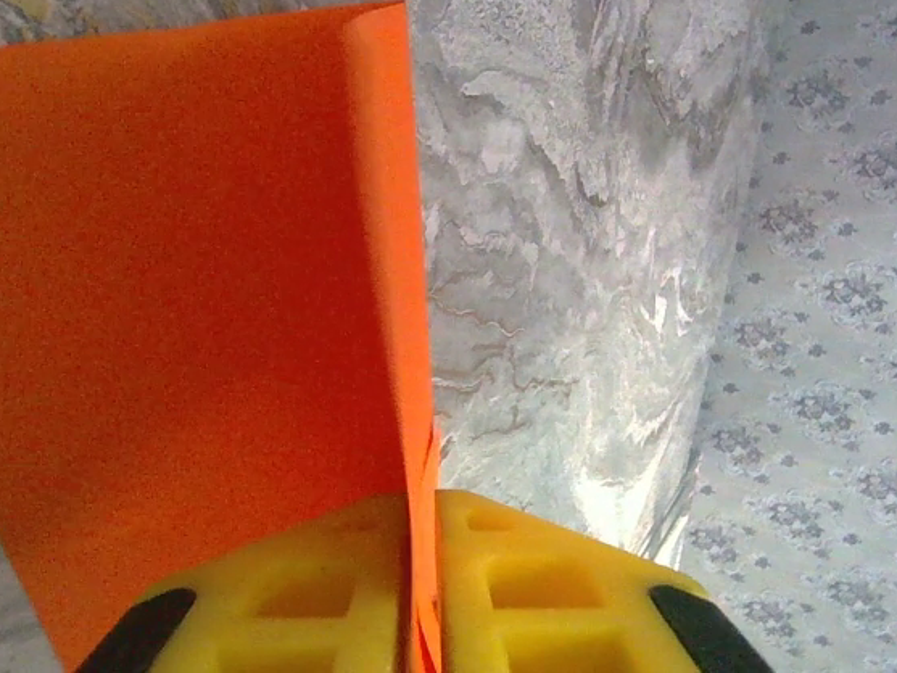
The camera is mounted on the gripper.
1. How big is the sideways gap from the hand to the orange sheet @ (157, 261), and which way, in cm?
3.6 left
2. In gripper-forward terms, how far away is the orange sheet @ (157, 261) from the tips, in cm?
1.1
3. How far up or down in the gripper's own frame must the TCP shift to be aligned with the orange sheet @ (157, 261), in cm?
3.7 up
